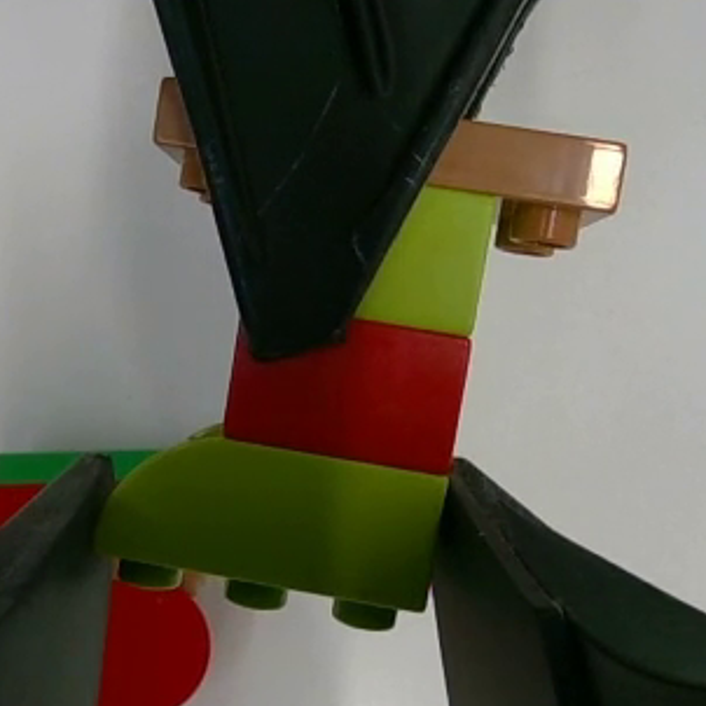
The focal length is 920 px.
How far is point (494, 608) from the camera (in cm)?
10.4
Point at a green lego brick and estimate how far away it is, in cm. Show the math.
Position in the image: (428, 279)
Opposite edges: (413, 327), (442, 187)
Size in the image = √((442 - 413)² + (327 - 187)²) = 143 px
Physical size ≈ 2.0 cm
Depth = focal length × physical size / size in the image = 920 × 2.0 / 143 = 12.9 cm
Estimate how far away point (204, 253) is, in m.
0.332
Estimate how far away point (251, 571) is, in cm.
12.5
